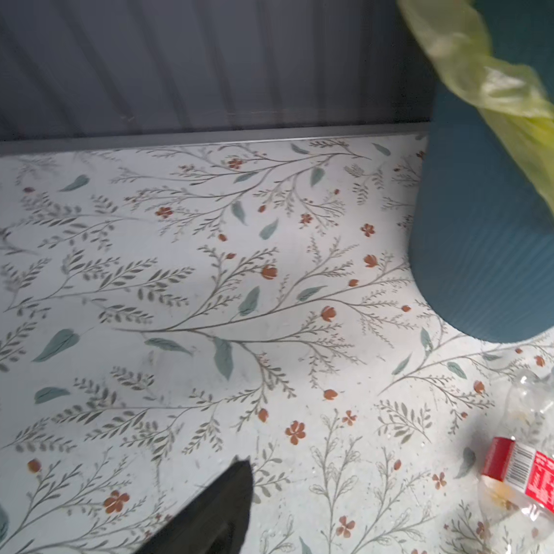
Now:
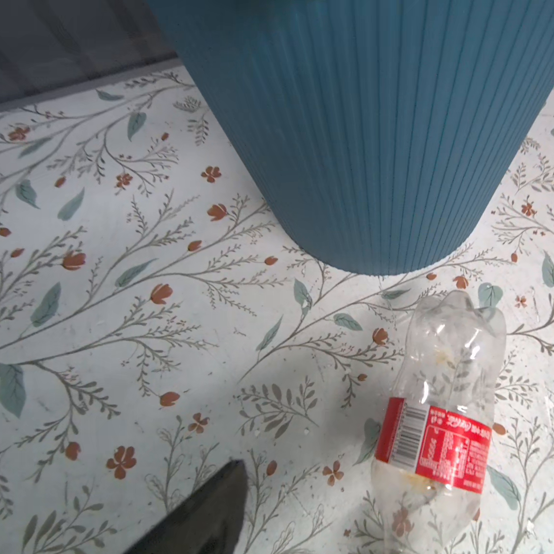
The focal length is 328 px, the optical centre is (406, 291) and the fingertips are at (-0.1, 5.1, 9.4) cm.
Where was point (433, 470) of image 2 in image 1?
[537, 494]
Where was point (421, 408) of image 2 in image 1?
[528, 450]
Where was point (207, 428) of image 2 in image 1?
[355, 423]
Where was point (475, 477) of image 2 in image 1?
out of view
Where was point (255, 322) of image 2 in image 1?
[392, 353]
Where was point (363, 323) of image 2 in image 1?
[467, 374]
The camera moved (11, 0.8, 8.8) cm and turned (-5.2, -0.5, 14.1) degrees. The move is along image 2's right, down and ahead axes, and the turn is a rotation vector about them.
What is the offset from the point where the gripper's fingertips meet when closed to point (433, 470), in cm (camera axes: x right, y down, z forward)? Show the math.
Match in image 1: (537, 494)
Lens distortion: small
With the camera's turn undone = (537, 494) rotated by (5.2, 0.5, -14.1) degrees = (574, 420)
Parallax in x = 574 - 433 = 141 px
Pixels from centre = 574 - 406 = 168 px
Depth = (focal length * move right - pixels from centre * move ahead) / parallax = (328 * 11 - 168 * 8.8) / 141 = (3608 - 1478.4) / 141 = 2129.6 / 141 = 15.1 cm
Right of the camera ~ 1.2 cm
Down from the camera ~ 7.7 cm
Offset = (right, down, depth) - fingertips = (1.2, 7.7, 15.1) - (-0.1, 5.1, 9.4) = (1.3, 2.6, 5.7) cm
Would closing now pinch that exact spot? no
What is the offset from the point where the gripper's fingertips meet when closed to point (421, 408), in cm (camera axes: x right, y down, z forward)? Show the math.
Match in image 1: (528, 450)
Lens distortion: small
With the camera's turn undone = (528, 450) rotated by (5.2, 0.5, -14.1) degrees = (557, 382)
Parallax in x = 557 - 421 = 136 px
Pixels from centre = 557 - 406 = 151 px
Depth = (focal length * move right - pixels from centre * move ahead) / parallax = (328 * 11 - 151 * 8.8) / 136 = (3608 - 1328.8) / 136 = 2279.2 / 136 = 16.8 cm
Right of the camera ~ 0.8 cm
Down from the camera ~ 5.6 cm
Offset = (right, down, depth) - fingertips = (0.8, 5.6, 16.8) - (-0.1, 5.1, 9.4) = (0.9, 0.5, 7.4) cm
Would closing now pinch that exact spot? no
